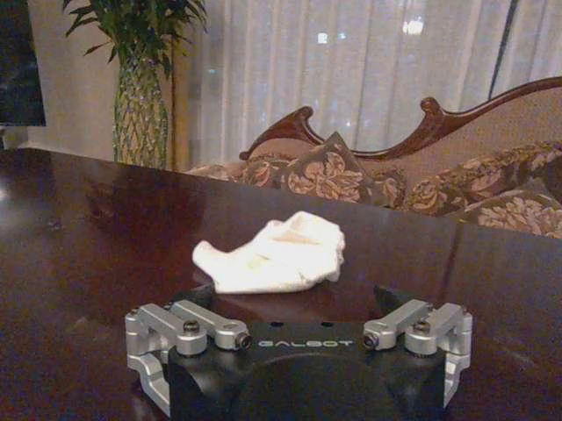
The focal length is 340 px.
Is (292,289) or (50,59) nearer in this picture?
(292,289)

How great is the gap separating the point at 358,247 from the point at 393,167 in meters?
1.264

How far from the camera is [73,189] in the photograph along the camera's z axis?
0.423m

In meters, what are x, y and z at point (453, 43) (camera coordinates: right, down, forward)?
(0.984, -0.947, 1.900)

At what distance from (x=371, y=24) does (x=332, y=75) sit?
0.365 meters

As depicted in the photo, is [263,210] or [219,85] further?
[219,85]

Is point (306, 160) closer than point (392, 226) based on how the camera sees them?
No

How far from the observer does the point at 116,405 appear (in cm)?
13.9

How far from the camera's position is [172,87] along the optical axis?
2.539 m

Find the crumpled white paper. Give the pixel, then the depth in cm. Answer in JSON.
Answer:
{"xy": [273, 254], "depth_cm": 22.7}

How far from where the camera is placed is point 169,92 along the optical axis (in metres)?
2.525

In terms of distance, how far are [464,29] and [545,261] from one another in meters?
2.041

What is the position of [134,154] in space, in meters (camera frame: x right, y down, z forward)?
(-0.821, -0.334, 1.972)

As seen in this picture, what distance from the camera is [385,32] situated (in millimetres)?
2016

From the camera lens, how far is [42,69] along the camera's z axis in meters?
2.222

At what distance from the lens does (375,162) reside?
1.583 metres

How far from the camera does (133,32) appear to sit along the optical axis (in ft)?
5.817

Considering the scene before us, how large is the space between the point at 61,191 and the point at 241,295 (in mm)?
311
